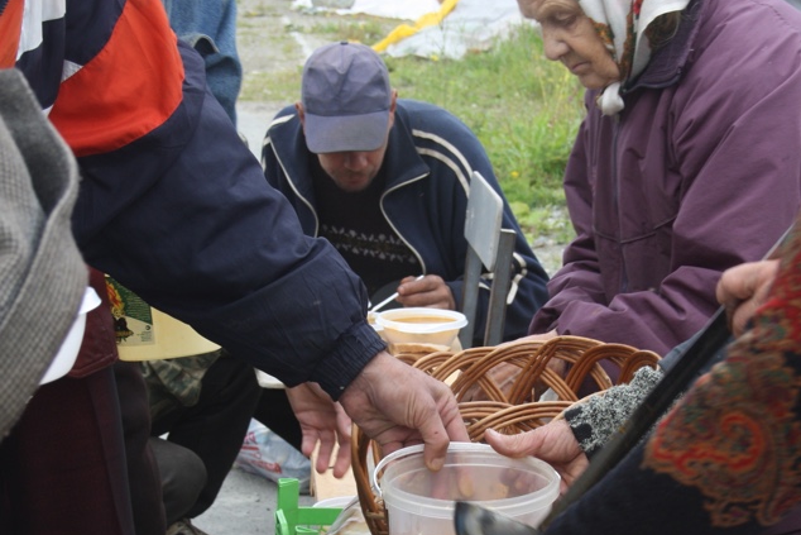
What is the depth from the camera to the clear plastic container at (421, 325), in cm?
291.0
